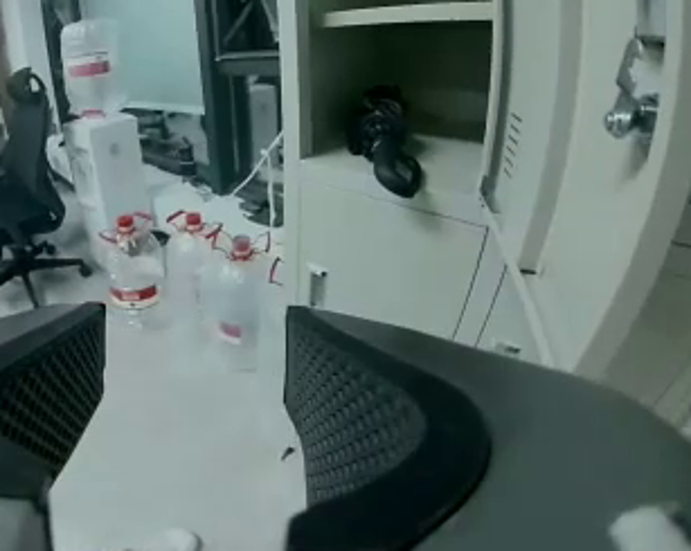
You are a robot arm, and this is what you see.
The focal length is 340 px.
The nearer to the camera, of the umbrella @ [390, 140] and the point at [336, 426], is the point at [336, 426].
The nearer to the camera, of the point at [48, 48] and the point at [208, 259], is the point at [208, 259].
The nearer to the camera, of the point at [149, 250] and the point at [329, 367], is the point at [329, 367].
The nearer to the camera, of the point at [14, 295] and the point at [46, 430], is the point at [46, 430].
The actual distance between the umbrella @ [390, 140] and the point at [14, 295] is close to 75.1 in.
